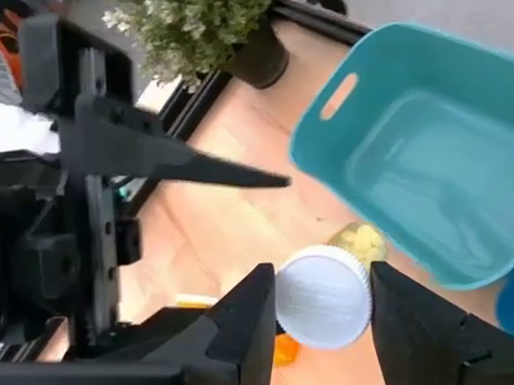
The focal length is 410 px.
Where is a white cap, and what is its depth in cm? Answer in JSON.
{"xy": [324, 302], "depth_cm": 10.1}
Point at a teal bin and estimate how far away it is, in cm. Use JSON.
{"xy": [460, 139], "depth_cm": 34.0}
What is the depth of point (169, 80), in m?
0.415
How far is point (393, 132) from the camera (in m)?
0.380
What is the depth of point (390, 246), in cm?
35.1
